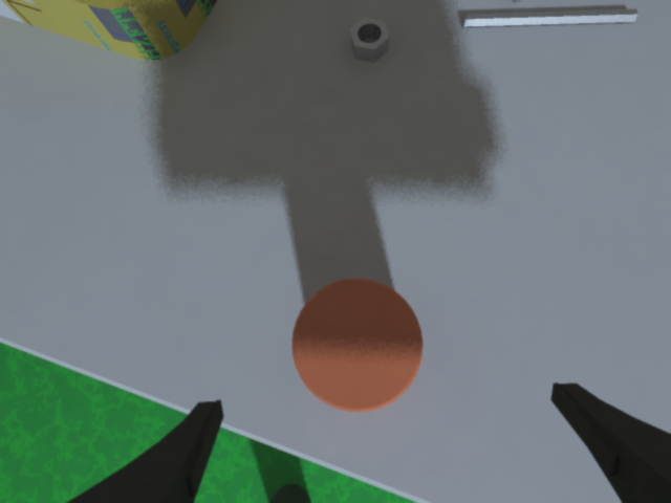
> How far apart are the point at (479, 239) and the cylinder at (356, 345) in real space, point to point?
They're about 3 inches apart.
> How far apart are the point at (70, 352) and the point at (410, 460) in real space, point to point?
They're about 5 inches apart.
> How far apart are the point at (239, 118) and the point at (471, 154) in real space, point to point?
They're about 4 inches apart.
> How far apart are the point at (635, 139) and the point at (495, 315) in real space, point to point?
They're about 4 inches apart.
> Between the point at (635, 139) and the cylinder at (356, 345), what's closest to the camera?
The cylinder at (356, 345), it seems.
> Given the point at (239, 118) and the point at (410, 460), return the one closer to the camera.
The point at (410, 460) is nearer the lens.
> I want to know how far the point at (495, 315) is from the camera.
The camera is 6 inches from the point at (495, 315).
